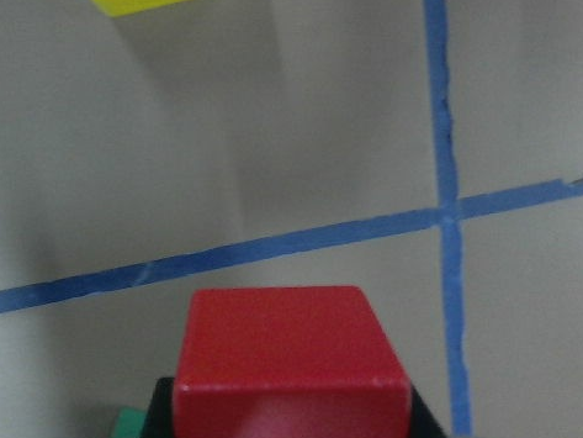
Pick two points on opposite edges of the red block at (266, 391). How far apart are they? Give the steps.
True size ≈ 5.0 cm
Opposite edges: (174, 391), (409, 391)
Size in pixels = 409 - 174 = 235 px
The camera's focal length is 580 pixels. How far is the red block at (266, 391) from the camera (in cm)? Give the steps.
Distance = focal length × true size / size in pixels = 580 × 5.0 / 235 = 12.3 cm
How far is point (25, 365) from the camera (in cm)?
26.1
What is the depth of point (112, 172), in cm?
24.3
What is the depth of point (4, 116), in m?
0.233
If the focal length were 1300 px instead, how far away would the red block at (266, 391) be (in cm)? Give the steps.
Distance = focal length × true size / size in pixels = 1300 × 5.0 / 235 = 27.7 cm
